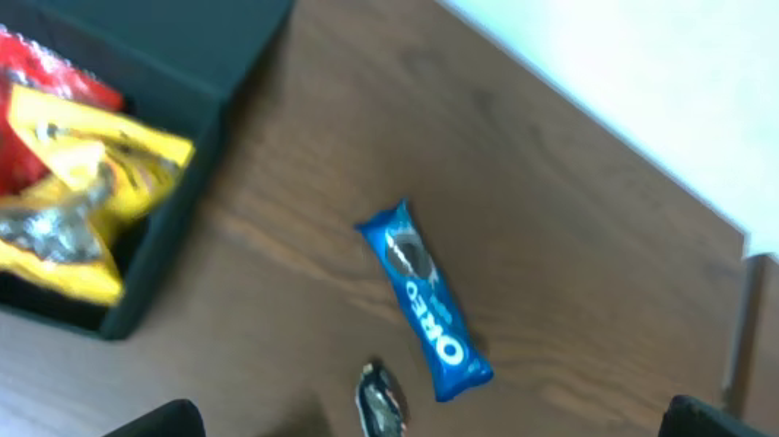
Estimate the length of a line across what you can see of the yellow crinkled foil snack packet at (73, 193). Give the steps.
Actual span ~ 12.5 cm
Edge pixels: (40, 285), (104, 111)
Apparent span = sqrt((104 - 40)**2 + (285 - 111)**2) = 185 px
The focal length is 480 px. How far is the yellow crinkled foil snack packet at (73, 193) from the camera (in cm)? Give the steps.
Depth = focal length * actual span / apparent span = 480 * 12.5 / 185 = 32.4 cm
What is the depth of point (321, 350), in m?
0.409
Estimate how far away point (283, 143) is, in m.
0.424
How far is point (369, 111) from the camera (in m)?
0.463
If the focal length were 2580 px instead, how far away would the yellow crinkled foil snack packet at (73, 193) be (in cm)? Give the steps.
Depth = focal length * actual span / apparent span = 2580 * 12.5 / 185 = 174.3 cm
